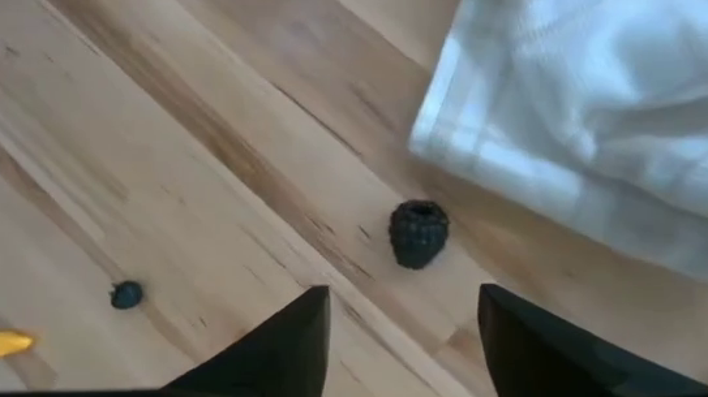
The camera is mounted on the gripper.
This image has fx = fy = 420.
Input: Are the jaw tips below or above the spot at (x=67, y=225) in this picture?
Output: Below.
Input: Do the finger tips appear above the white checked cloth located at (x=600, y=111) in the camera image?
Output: No.
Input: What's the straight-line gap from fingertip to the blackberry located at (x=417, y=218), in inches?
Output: 2.0 inches.
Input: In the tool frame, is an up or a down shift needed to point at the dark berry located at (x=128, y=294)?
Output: Down.
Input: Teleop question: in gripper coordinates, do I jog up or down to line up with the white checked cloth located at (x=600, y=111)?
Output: Up.
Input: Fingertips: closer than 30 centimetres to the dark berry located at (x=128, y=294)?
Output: Yes.
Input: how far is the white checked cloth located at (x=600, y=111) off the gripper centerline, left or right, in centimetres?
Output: Right 6.1 centimetres.
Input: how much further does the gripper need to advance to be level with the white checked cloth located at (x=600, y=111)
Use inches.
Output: 1.5 inches.
